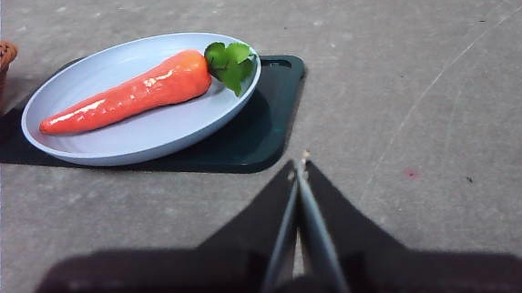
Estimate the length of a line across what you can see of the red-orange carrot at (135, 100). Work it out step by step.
Actual span ~ 12.0 cm
Edge pixels: (71, 132), (207, 65)
Span in the image = sqrt((207 - 71)**2 + (132 - 65)**2) = 152 px
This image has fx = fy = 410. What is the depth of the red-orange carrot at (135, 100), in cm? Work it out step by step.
Depth = focal length * actual span / span in the image = 410 * 12.0 / 152 = 32.4 cm
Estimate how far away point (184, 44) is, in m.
0.43
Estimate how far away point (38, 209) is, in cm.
28.8
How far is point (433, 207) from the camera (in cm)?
25.5
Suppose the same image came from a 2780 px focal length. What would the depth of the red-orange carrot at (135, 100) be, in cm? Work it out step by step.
Depth = focal length * actual span / span in the image = 2780 * 12.0 / 152 = 219.5 cm
